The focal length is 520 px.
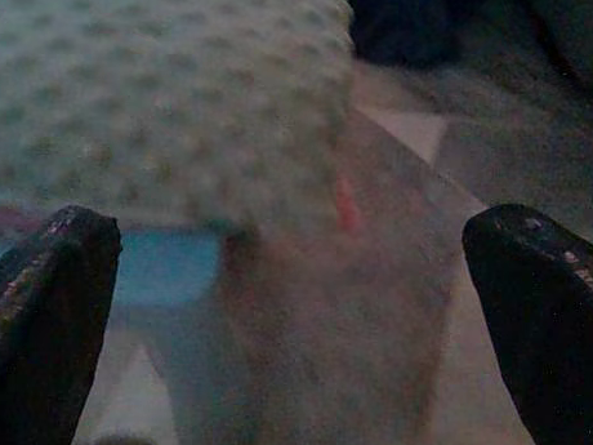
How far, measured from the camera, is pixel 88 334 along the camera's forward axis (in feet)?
0.28

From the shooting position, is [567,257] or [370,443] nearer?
[567,257]

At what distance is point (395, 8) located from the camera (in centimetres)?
86.3

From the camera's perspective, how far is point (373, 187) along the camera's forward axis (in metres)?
0.72

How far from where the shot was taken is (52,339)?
70 millimetres

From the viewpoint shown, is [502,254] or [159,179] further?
[159,179]

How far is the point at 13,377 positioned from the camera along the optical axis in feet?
0.20

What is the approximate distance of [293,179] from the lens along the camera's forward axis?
8.59 inches

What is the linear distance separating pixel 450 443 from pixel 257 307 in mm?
242

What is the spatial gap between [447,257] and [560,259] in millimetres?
620

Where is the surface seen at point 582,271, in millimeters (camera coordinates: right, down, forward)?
(38, 7, 74)

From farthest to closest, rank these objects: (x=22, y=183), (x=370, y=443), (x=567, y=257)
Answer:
(x=370, y=443) → (x=22, y=183) → (x=567, y=257)

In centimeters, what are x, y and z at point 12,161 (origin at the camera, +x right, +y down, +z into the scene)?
(-11.4, -2.4, 19.9)

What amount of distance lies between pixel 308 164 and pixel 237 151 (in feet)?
0.10

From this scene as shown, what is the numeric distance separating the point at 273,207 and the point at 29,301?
160 mm

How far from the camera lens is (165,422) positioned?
1.726 feet

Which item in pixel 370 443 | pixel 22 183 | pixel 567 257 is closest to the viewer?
pixel 567 257

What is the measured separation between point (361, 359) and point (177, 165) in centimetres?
43.9

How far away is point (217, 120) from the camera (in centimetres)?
20.7

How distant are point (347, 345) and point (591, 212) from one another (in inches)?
16.31

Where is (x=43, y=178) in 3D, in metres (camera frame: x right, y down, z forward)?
(-0.102, -0.017, 0.203)

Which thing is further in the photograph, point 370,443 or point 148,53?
point 370,443

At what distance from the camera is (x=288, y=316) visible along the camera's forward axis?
1.996ft
